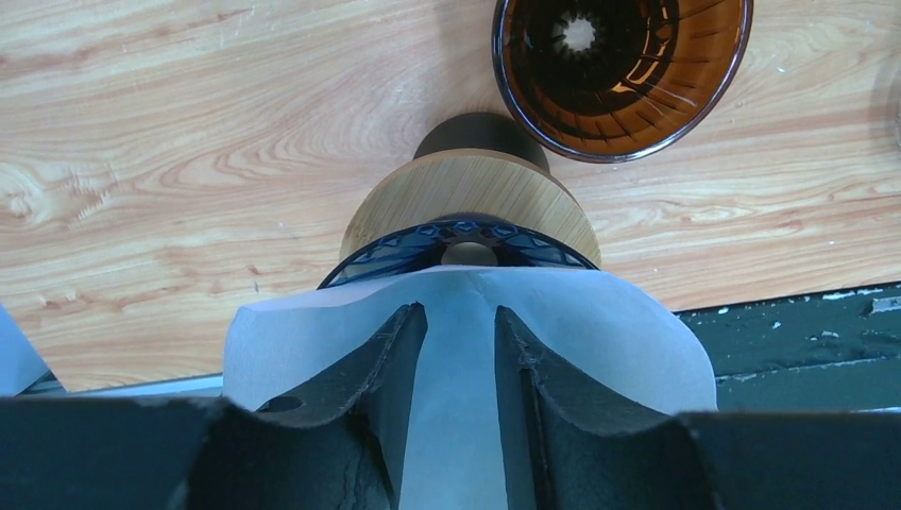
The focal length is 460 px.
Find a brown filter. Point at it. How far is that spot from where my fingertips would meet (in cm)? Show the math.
Where the fingertips would meet: pixel (454, 312), depth ≈ 14.9 cm
Brown filter: pixel (614, 68), depth ≈ 24.7 cm
Forward = object depth − fingertip depth = 24.7 − 14.9 = 9.8 cm
Right of the fingertips ≈ 8.5 cm
Down from the fingertips ≈ -12.0 cm
Distance = √(forward² + right² + down²) = √(9.8² + 8.5² + (-12.0)²) = 17.7 cm
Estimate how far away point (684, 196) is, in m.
0.303
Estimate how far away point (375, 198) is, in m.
0.160
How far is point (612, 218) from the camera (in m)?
0.312
